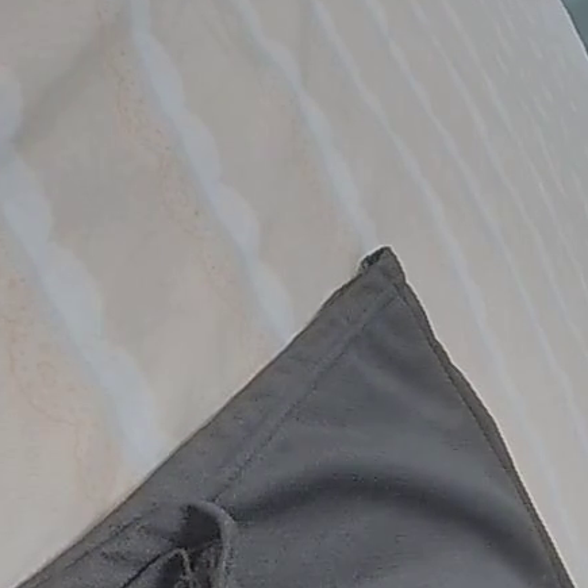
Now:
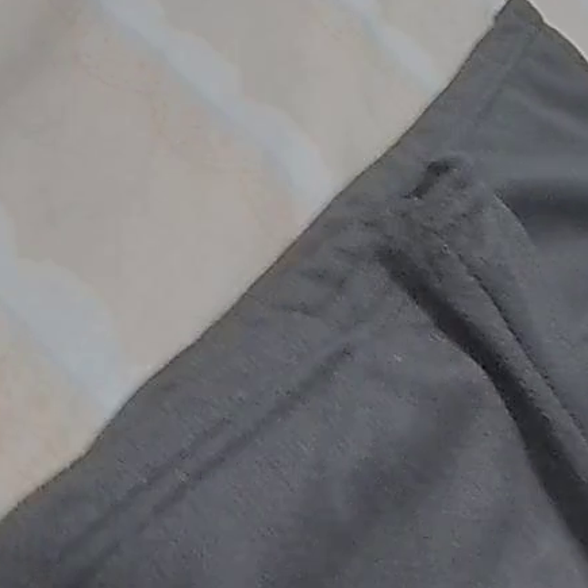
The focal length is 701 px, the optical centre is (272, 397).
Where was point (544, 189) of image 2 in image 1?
[344, 470]
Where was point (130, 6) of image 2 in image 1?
[21, 208]
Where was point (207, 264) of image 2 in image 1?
[22, 523]
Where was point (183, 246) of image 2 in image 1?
[4, 501]
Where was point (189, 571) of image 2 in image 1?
out of view
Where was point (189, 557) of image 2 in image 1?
out of view
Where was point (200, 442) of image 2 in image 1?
out of view
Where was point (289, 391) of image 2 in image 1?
out of view
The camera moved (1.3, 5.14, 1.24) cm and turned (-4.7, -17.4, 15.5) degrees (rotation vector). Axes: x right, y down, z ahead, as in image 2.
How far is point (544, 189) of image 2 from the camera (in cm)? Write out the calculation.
Same point in image 1: (344, 470)
Lens distortion: too large to triangulate
Estimated depth ~ 20.0 cm
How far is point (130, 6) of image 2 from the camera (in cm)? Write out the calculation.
Same point in image 1: (21, 208)
Lens distortion: too large to triangulate
Estimated depth ~ 16.6 cm
